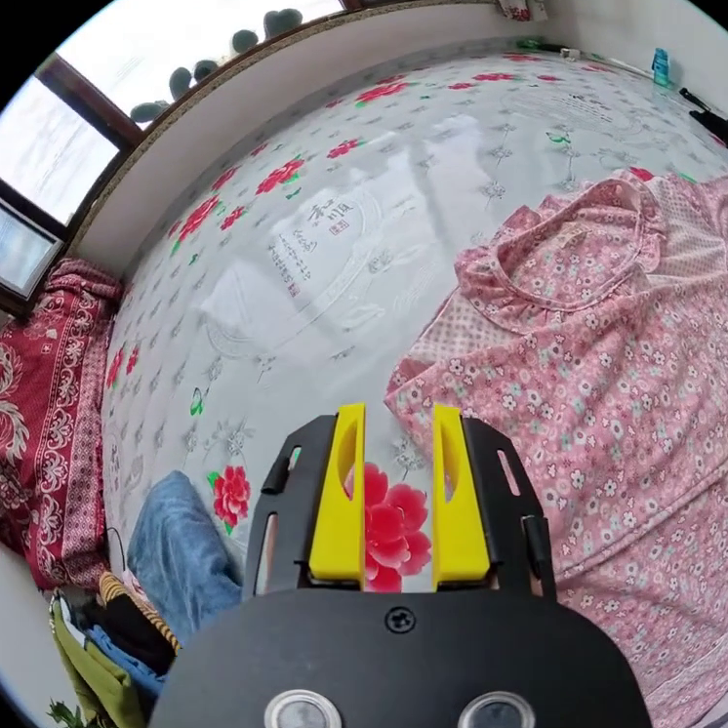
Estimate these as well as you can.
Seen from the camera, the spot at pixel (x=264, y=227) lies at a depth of 20 in.
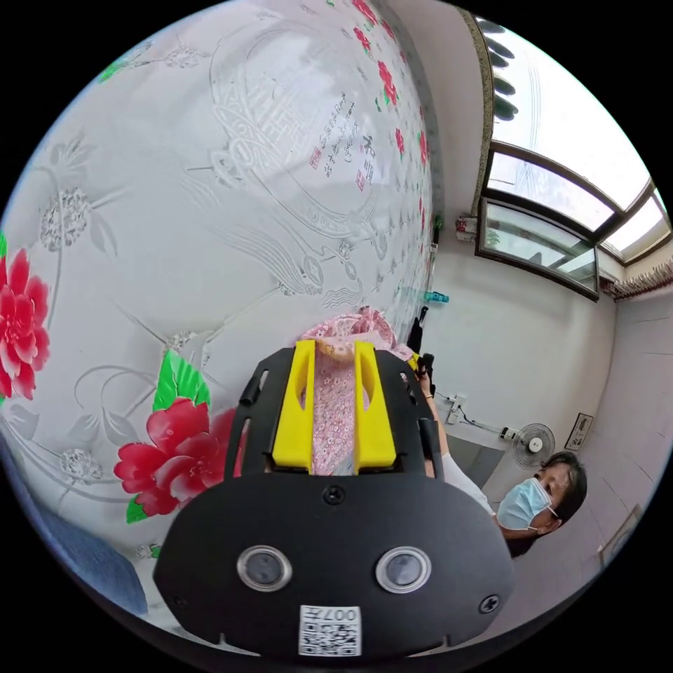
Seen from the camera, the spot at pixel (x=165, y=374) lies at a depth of 4 in.
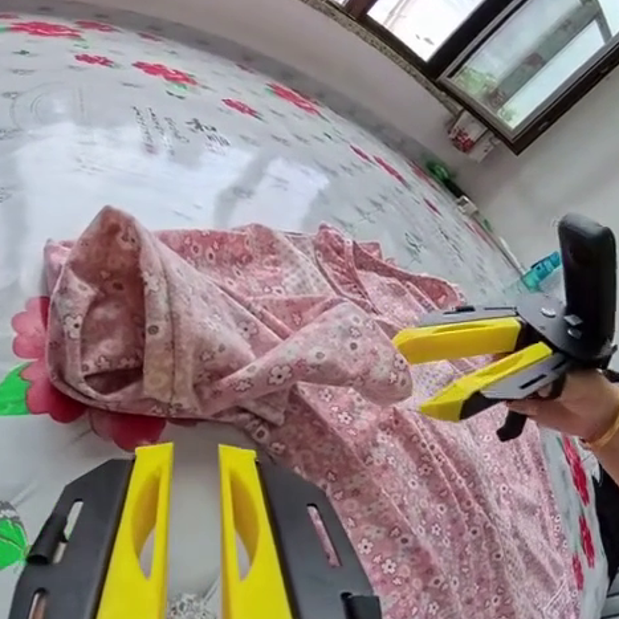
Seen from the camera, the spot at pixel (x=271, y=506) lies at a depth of 3 in.
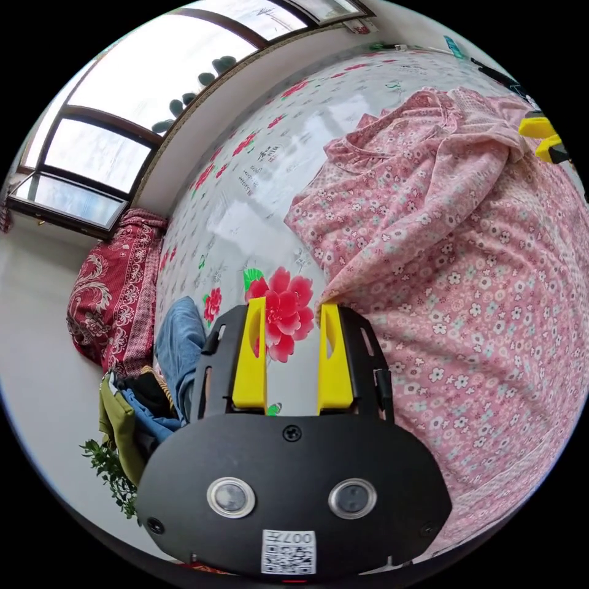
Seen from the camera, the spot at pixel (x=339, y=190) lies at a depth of 7 in.
